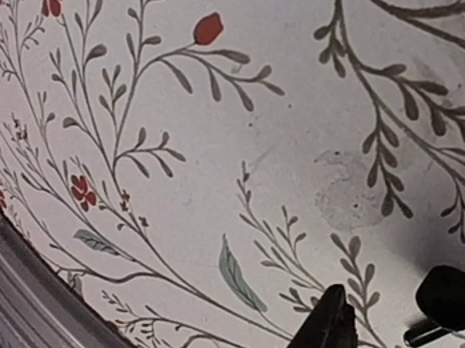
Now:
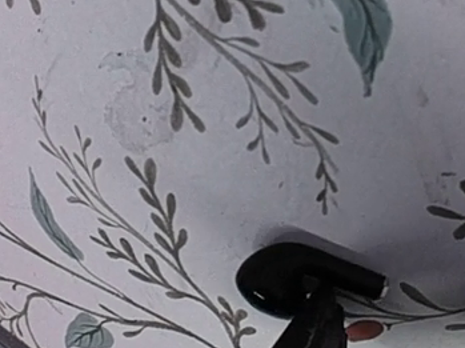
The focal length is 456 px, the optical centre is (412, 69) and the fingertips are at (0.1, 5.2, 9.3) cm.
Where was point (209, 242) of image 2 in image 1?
[398, 302]
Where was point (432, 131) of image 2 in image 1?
out of view
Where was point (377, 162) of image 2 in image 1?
out of view
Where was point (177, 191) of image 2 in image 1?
[378, 262]
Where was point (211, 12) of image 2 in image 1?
[427, 127]
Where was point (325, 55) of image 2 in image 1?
out of view
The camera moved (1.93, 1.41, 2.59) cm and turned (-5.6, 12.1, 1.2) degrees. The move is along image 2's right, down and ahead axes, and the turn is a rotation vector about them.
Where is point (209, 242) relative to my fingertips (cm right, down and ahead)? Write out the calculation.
In image 1: (398, 302)
Lens distortion: too large to triangulate
Depth ~ 9.2 cm
Right of the camera ~ -4.7 cm
Down from the camera ~ 4.0 cm
From the fingertips = (right, down, depth) - fingertips = (-4.7, 4.0, 9.2) - (0.1, 5.2, 9.3) = (-4.8, -1.2, -0.1) cm
Would closing now pinch that exact spot? maybe
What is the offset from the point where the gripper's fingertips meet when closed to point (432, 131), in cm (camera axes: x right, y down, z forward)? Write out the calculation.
In image 1: out of view, so can't triangulate
Depth ~ 8.5 cm
Right of the camera = (x - centre x) * depth / focal length = (432 - 412) * 8.5 / 456 = 0.4 cm
Down from the camera = (y - centre y) * depth / focal length = (131 - 69) * 8.5 / 456 = 1.2 cm
From the fingertips = (right, down, depth) - fingertips = (0.4, 1.2, 8.5) - (0.1, 5.2, 9.3) = (0.3, -4.0, -0.8) cm
Would closing now pinch that exact spot? no
